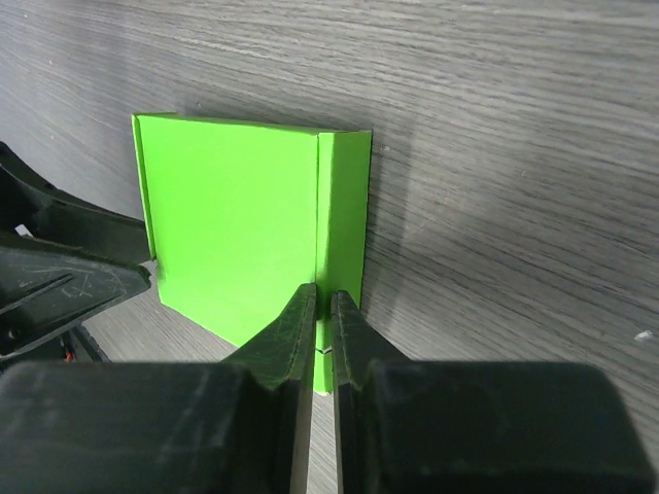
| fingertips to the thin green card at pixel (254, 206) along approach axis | 0.029 meters |
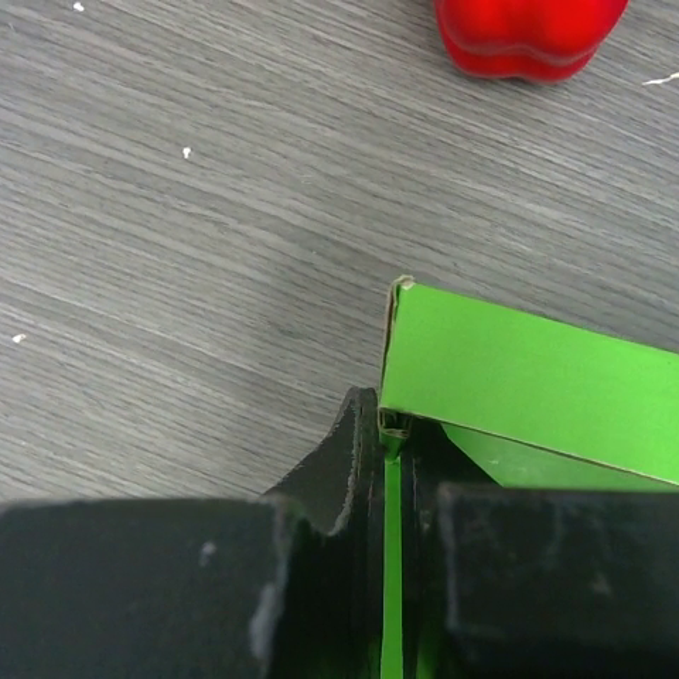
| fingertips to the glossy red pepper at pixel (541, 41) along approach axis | 0.067 meters |
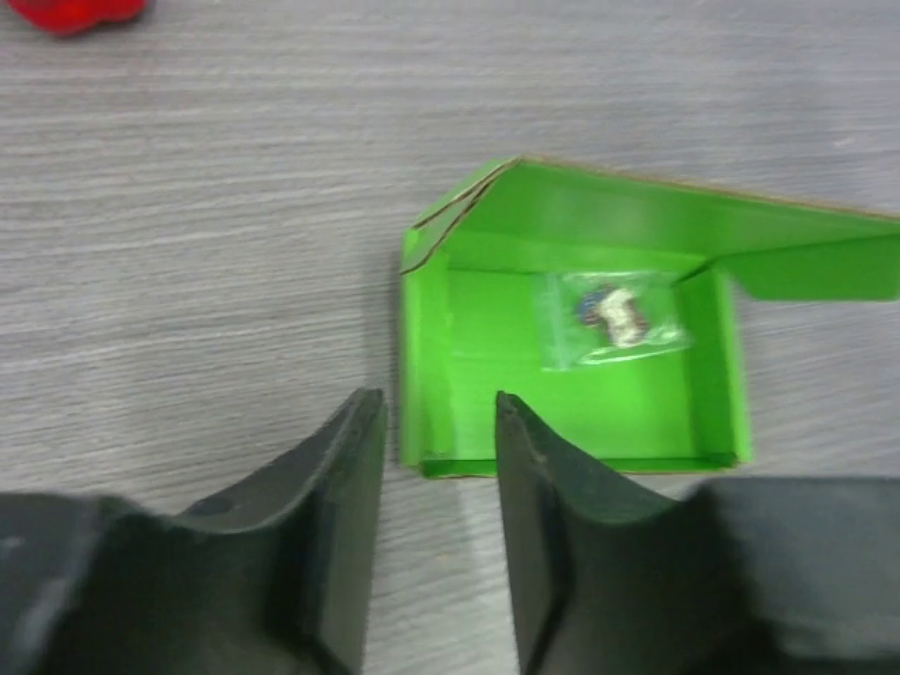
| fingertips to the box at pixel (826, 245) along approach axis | 0.045 meters |
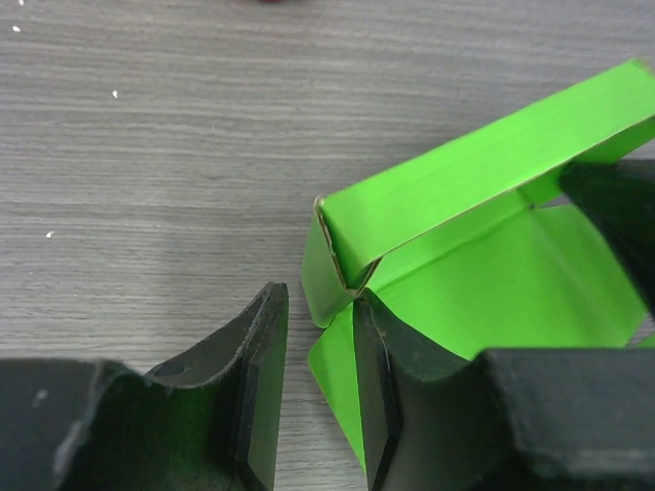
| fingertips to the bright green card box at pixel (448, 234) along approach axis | 0.042 meters |
